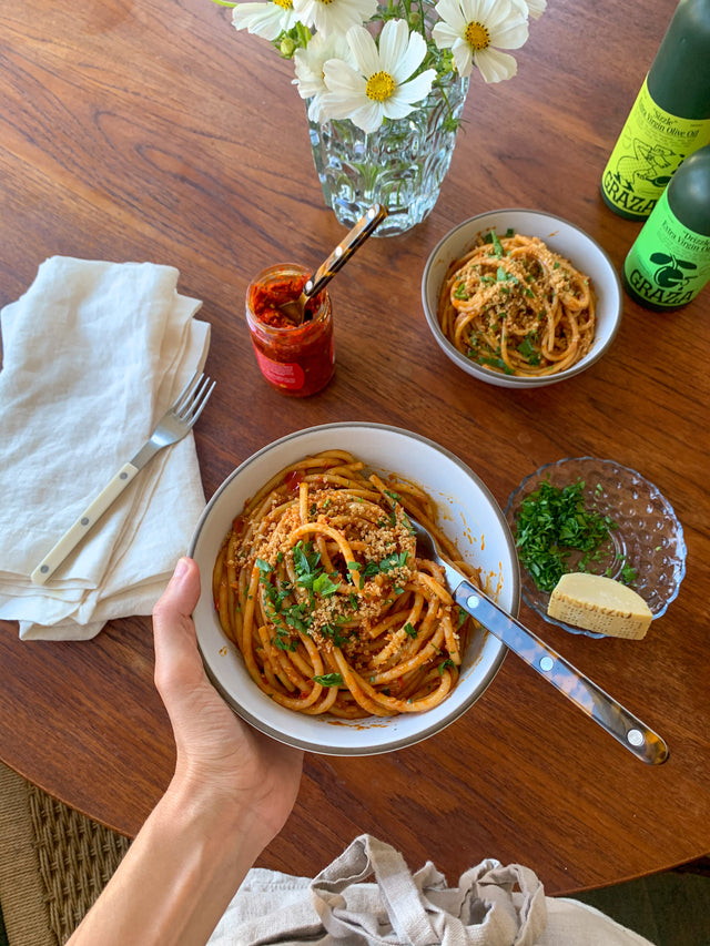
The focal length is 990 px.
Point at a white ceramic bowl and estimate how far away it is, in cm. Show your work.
Pixel: (456, 522)
Edges: (273, 735), (436, 446)
Size in pixels = √((436 − 273)² + (735 − 446)²) = 332 px
Physical size ≈ 18.9 cm
Depth = focal length × physical size / size in pixels = 990 × 18.9 / 332 = 56.4 cm
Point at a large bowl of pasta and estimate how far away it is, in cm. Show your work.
Pixel: (350, 589)
Edges: (333, 752), (366, 423)
Size in pixels = √((366 − 333)² + (752 − 423)²) = 331 px
Physical size ≈ 19.2 cm
Depth = focal length × physical size / size in pixels = 990 × 19.2 / 331 = 57.4 cm
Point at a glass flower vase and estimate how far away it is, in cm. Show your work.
Pixel: (389, 160)
Edges: (325, 201), (465, 100)
Size in pixels = √((465 − 325)² + (201 − 100)²) = 173 px
Physical size ≈ 11.3 cm
Depth = focal length × physical size / size in pixels = 990 × 11.3 / 173 = 64.7 cm
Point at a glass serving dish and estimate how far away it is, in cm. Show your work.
Pixel: (625, 543)
Edges: (536, 470), (678, 583)
Size in pixels = √((678 − 536)² + (583 − 470)²) = 181 px
Physical size ≈ 11.5 cm
Depth = focal length × physical size / size in pixels = 990 × 11.5 / 181 = 62.9 cm
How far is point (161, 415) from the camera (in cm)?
65.5
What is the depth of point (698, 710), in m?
0.58
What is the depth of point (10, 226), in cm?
71.9
